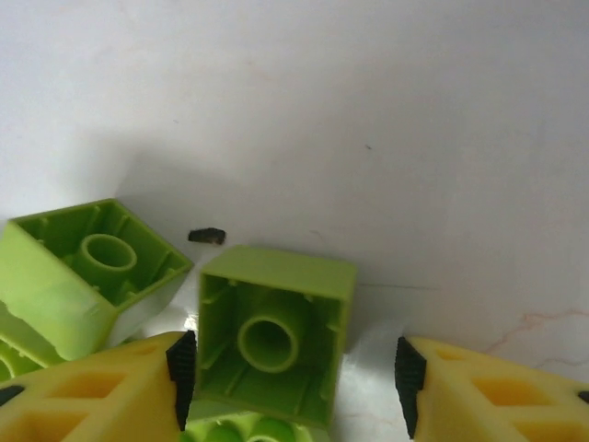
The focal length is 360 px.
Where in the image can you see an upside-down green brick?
(276, 331)

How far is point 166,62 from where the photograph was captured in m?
0.092

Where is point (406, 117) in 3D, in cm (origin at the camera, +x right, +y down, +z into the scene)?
(2.5, -2.3, 8.0)

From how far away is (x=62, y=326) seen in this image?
3.04 inches

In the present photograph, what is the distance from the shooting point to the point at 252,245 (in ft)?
0.316

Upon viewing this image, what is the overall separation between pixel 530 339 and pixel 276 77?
0.086m

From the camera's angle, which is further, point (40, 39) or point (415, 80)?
point (40, 39)

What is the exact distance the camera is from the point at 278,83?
0.086 meters

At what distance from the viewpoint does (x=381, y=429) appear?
3.86 inches

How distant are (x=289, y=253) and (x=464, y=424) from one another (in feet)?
0.167

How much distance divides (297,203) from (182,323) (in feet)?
0.168

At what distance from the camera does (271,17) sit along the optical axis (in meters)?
0.083

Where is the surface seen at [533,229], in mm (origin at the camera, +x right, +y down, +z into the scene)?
(53, 2, 79)

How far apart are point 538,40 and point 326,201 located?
0.054 m

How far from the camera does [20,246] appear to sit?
0.075 metres

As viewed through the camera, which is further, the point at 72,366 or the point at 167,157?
the point at 167,157

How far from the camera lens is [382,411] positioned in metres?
0.097
